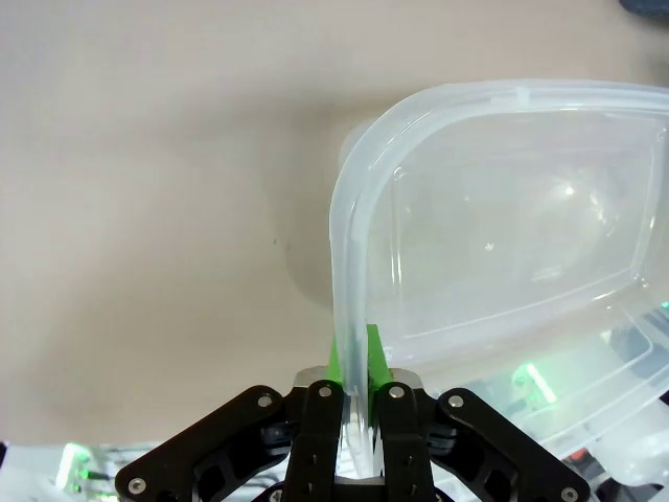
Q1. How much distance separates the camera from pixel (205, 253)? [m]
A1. Its depth is about 0.218m.

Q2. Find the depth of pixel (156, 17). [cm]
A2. Approximately 15.9cm.

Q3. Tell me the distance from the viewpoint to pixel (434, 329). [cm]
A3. It's 24.8cm away.

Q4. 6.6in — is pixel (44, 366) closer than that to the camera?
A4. no

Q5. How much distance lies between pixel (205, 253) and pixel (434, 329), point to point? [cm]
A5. Somewhere around 15.7cm.

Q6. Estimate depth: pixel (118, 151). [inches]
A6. 7.3in.

